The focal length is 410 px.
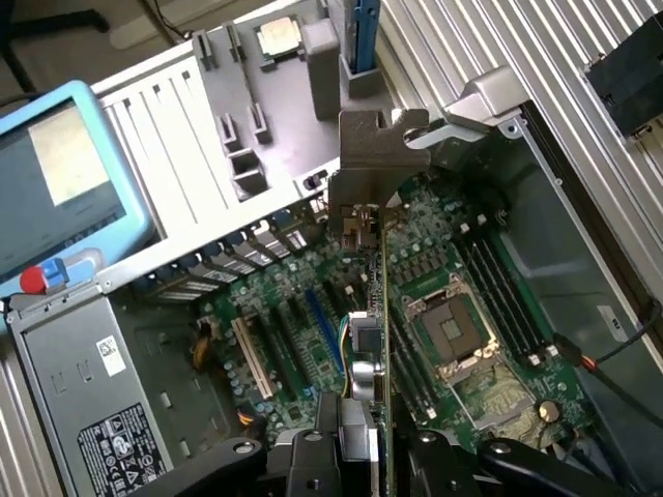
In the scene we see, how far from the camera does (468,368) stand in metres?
0.406

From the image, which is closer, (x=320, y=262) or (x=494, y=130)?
(x=494, y=130)

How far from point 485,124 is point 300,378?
0.291m

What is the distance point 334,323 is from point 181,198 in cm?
23.3

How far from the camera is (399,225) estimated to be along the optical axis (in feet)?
1.424

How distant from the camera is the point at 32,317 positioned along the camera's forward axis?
28.9 cm

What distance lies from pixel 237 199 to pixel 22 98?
130.9 cm

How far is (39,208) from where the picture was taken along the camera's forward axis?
0.447m

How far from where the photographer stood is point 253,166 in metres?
0.461

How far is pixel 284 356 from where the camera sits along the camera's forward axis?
42.4 centimetres

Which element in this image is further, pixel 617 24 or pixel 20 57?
pixel 20 57

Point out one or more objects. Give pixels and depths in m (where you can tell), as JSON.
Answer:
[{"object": "gpu", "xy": [379, 312]}, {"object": "blue teach pendant", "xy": [62, 176], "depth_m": 0.452}]

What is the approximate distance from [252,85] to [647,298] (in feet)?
1.447

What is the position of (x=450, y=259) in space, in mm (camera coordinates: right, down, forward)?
(126, 6, 430)

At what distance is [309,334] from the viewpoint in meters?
0.426

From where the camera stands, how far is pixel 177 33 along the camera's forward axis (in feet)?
4.597

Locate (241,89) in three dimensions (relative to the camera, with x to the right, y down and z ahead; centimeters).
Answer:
(-10.6, -19.5, 48.4)

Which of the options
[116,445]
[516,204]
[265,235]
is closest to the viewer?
[116,445]
